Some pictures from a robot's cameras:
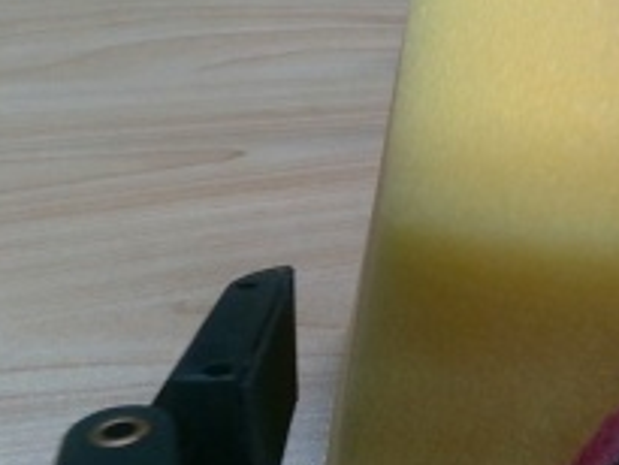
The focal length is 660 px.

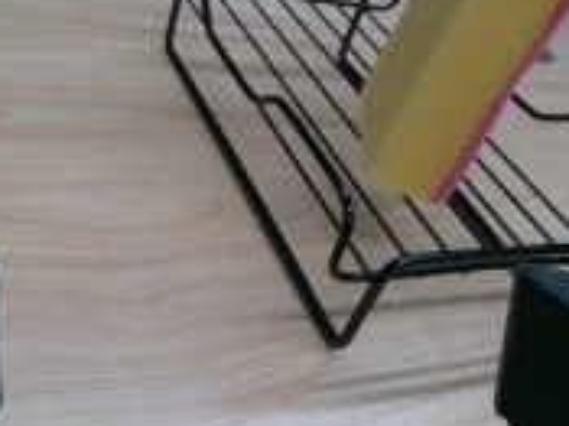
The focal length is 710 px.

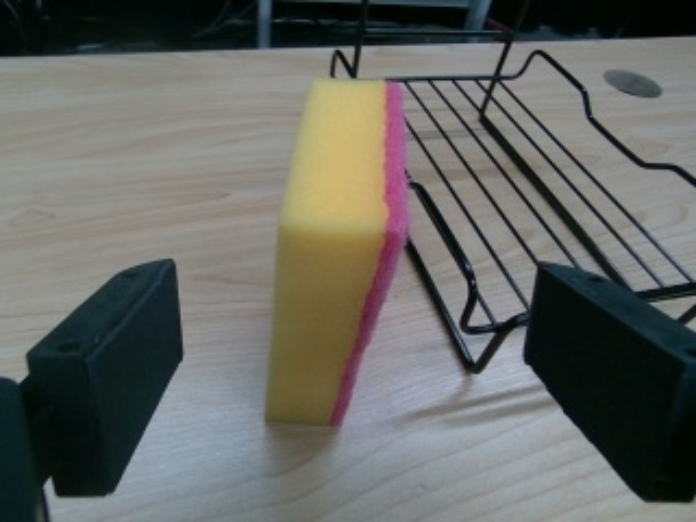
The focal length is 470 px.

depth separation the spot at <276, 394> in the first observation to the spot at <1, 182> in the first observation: 4.3 inches.
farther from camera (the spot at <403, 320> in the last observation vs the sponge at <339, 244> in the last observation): The spot at <403, 320> in the last observation.
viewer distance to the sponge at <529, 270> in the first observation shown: 1.9 inches.
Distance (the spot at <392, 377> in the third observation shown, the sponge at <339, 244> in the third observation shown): 4.4 inches.
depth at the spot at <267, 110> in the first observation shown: 8.9 inches.
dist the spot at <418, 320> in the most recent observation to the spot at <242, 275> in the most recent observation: 3.5 inches.
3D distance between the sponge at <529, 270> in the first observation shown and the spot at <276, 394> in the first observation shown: 1.9 inches.
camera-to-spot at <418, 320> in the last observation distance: 9.0 inches.
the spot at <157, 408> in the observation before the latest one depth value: 7.8 inches.
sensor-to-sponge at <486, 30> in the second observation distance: 8.8 inches.
